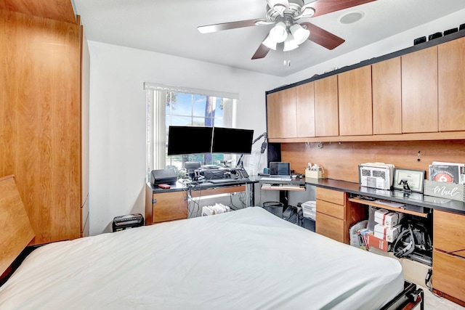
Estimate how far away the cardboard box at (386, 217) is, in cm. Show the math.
Opposite edges: (374, 214), (398, 221)
Real size ≈ 26.6 cm
Apparent size = sqrt((398 - 374)^2 + (221 - 214)^2) = 25 px
Focal length ≈ 220 px
Distance from the camera = focal length * real size / apparent size = 220 * 26.6 / 25 = 234.1 cm
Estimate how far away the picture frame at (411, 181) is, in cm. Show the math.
Opposite edges: (393, 178), (424, 182)
Real size ≈ 32.7 cm
Apparent size = sqrt((424 - 393)^2 + (182 - 178)^2) = 31 px
Distance from the camera = focal length * real size / apparent size = 220 * 32.7 / 31 = 232.1 cm
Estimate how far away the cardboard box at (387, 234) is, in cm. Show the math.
Opposite edges: (373, 230), (400, 230)
Real size ≈ 27.4 cm
Apparent size = 400 - 373 = 27 px
Distance from the camera = focal length * real size / apparent size = 220 * 27.4 / 27 = 223.3 cm
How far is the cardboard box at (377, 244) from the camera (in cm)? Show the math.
Opposite edges: (368, 240), (389, 246)
Real size ≈ 23.5 cm
Apparent size = sqrt((389 - 368)^2 + (246 - 240)^2) = 22 px
Distance from the camera = focal length * real size / apparent size = 220 * 23.5 / 22 = 235.0 cm
